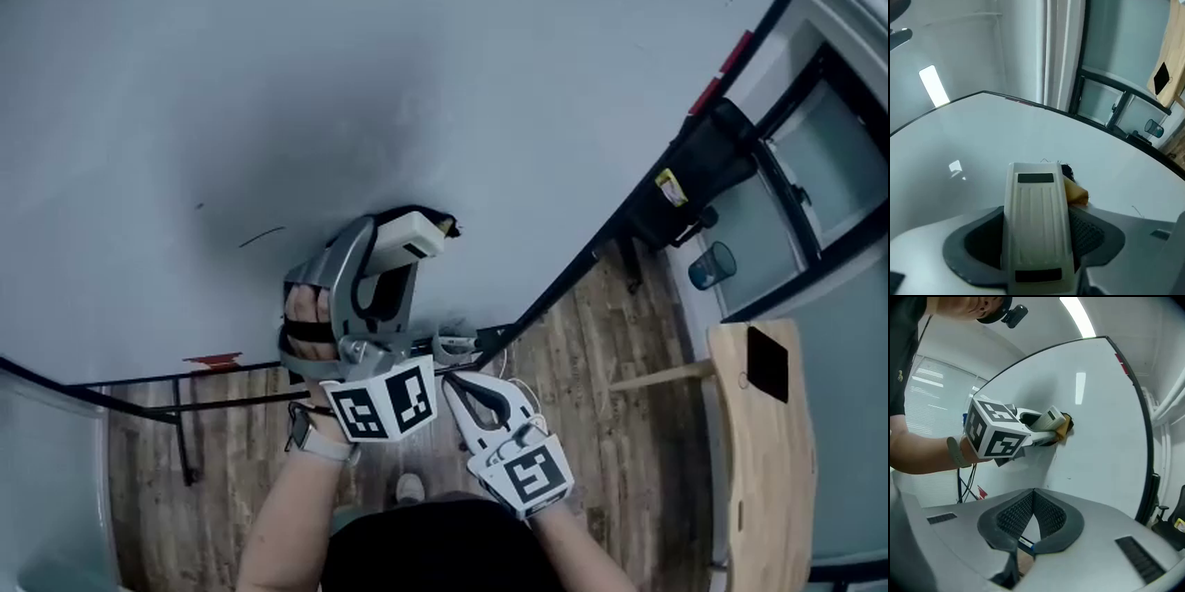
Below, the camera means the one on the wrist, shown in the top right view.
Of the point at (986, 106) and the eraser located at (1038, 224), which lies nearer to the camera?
the eraser located at (1038, 224)
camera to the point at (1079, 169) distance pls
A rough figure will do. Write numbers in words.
sixteen centimetres
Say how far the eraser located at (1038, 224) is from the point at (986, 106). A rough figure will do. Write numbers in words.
thirty-four centimetres
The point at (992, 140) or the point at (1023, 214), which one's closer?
the point at (1023, 214)
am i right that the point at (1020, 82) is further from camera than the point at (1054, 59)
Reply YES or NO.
YES
